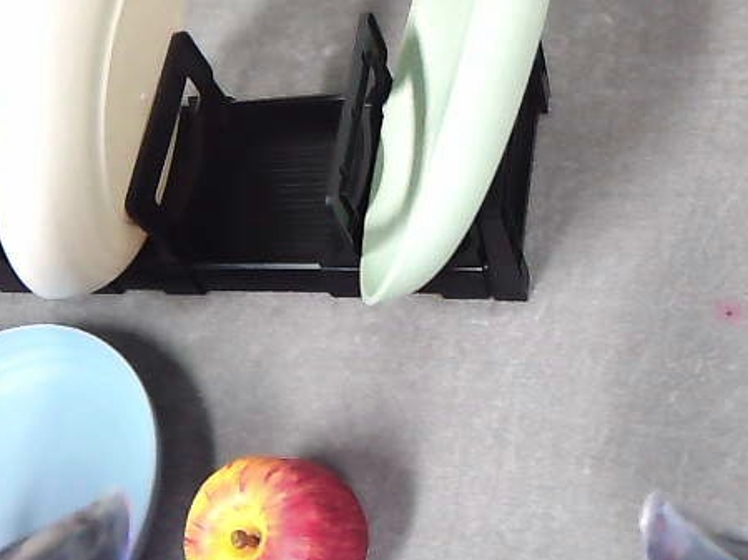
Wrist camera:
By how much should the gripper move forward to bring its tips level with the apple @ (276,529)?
around 13.1 cm
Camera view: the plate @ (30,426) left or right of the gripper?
left
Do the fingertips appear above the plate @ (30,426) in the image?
no
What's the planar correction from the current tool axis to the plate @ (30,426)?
19.7 cm to the left, then 10.5 cm down
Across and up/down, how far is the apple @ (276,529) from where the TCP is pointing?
4.4 cm to the left, then 8.9 cm down
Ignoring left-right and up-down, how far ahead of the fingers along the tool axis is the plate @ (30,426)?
around 25.8 cm
